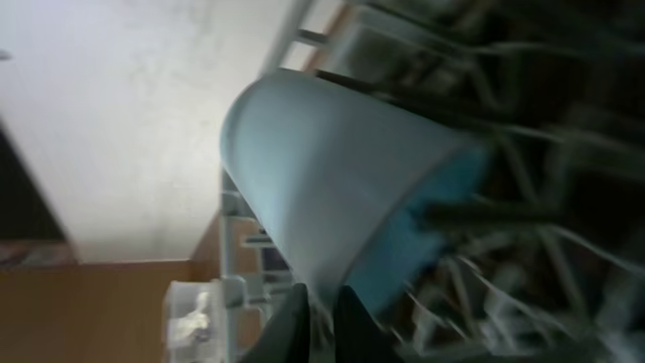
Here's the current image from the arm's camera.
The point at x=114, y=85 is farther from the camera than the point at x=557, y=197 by 11.1 inches.
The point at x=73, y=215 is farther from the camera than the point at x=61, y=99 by 13.8 inches.
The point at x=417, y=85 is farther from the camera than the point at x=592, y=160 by 3.7 inches.
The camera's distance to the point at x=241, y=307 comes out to 12.8 inches.
